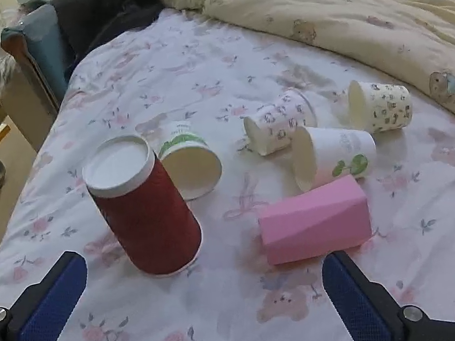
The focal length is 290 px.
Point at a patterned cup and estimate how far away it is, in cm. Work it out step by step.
Pixel: (279, 123)
Edge pixels: (266, 105), (290, 142)
Span in the image = √((290 − 266)² + (142 − 105)²) = 44 px
Real span ≈ 5.3 cm
Distance from the camera = focal length × real span ÷ span in the image = 290 × 5.3 ÷ 44 = 34.9 cm
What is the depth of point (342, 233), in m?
0.220
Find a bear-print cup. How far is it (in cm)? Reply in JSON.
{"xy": [382, 106], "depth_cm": 28.1}
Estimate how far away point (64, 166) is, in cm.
40.9
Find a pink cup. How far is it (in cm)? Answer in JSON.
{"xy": [314, 219], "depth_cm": 22.5}
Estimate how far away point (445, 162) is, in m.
0.259
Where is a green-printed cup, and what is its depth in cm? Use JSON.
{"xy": [190, 160], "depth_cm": 30.8}
